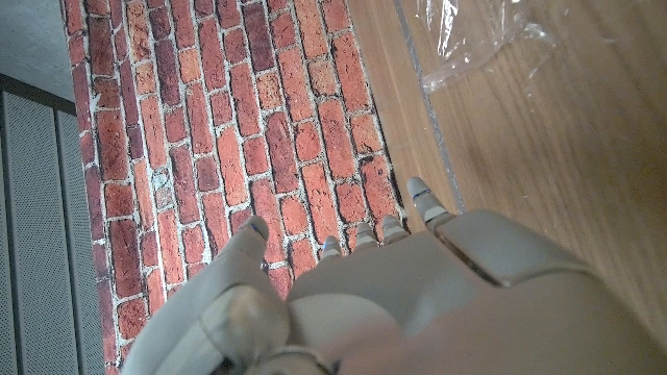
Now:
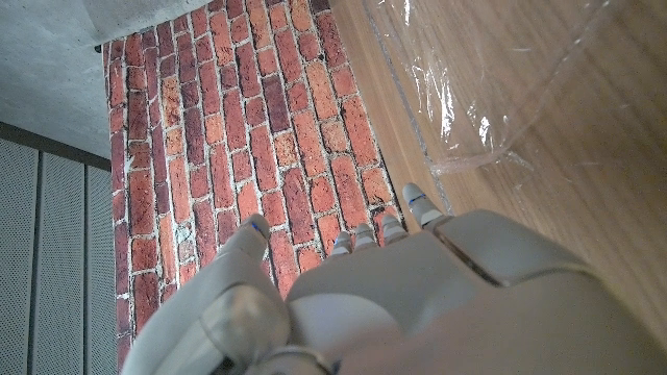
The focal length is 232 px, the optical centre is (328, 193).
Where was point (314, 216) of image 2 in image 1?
[298, 164]
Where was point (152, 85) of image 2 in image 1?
[116, 11]
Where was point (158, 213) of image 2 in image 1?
[132, 157]
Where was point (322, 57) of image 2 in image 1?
out of view
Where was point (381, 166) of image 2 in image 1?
[373, 112]
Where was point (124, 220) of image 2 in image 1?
[94, 163]
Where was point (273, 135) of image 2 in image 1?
[255, 75]
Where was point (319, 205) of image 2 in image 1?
[304, 153]
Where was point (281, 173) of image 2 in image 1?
[264, 117]
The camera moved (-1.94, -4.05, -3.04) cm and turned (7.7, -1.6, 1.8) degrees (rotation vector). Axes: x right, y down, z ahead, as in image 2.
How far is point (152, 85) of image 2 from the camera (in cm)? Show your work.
Same point in image 1: (116, 11)
Lens distortion: small, but non-square pixels can throw off triangulation
Depth by eye: about 79.1 cm
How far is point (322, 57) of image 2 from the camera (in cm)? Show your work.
Same point in image 1: out of view, so can't triangulate
Depth by eye: about 69.2 cm
